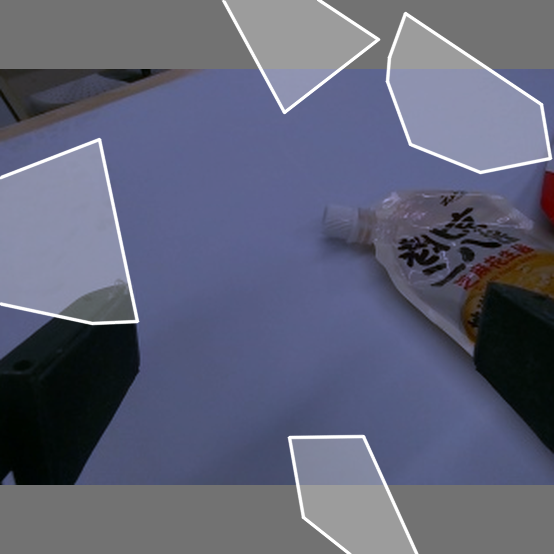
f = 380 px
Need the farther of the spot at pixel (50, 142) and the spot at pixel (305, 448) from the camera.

The spot at pixel (50, 142).

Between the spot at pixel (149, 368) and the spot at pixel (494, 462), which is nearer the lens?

The spot at pixel (494, 462).

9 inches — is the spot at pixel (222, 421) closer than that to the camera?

Yes.

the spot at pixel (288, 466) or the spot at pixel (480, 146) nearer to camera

The spot at pixel (288, 466).

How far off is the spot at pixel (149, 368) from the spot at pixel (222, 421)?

1.8 inches.

